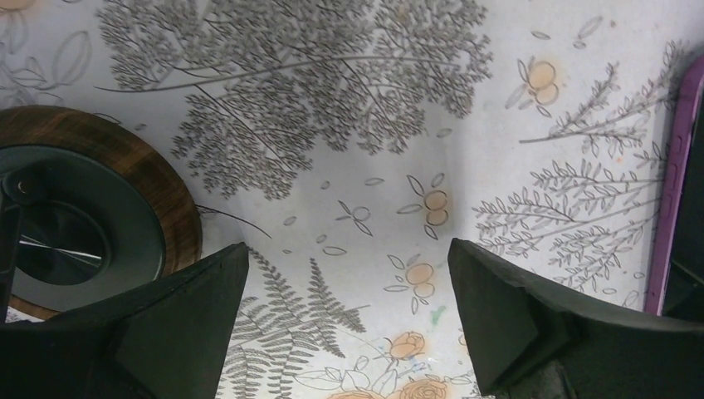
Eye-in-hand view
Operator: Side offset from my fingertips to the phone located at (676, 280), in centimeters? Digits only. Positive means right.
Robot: +15.5
